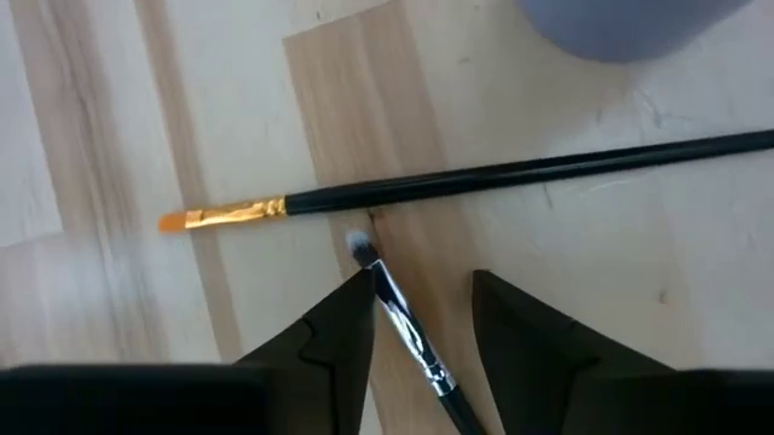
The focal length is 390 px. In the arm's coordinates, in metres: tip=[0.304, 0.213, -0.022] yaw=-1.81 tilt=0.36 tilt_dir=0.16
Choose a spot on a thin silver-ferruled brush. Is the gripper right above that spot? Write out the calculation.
Thin silver-ferruled brush: at (399, 317)
Going straight down, the gripper lands at: (424, 285)
Error right in the image ~ -0.007 m
Error up in the image ~ -0.007 m
Image right, in the arm's axes = (cos(yaw), sin(yaw)) = (cos(-1.81), sin(-1.81)) = (-0.237, -0.972)
Image up, in the arm's axes = (-sin(yaw), cos(yaw)) = (0.972, -0.237)
Move = error right * image right + error up * image up = -0.007 * (-0.237, -0.972) + (-0.007) * (0.972, -0.237) = (-0.005, 0.008) m
Target = tip + move = (0.304, 0.213) + (-0.005, 0.008) = (0.299, 0.221) m
Distance to move = sqrt((-0.005)**2 + 0.008**2) = 0.009 m
Lined up (within 0.02 m)? 0.009 < 0.02, so yes
